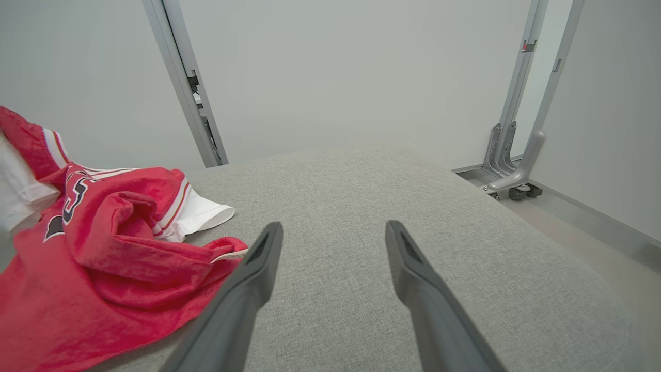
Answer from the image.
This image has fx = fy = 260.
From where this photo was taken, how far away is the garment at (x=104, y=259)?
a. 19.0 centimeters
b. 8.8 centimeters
a.
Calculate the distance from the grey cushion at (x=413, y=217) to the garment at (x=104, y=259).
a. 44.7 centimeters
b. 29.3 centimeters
b.
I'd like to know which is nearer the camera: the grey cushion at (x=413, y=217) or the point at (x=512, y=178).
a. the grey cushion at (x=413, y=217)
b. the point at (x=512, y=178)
a.
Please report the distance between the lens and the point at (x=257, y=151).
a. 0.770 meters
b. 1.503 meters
a.
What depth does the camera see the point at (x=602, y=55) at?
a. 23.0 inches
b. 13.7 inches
a.
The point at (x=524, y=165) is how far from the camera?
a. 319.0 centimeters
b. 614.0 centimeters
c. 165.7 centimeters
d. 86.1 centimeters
d.
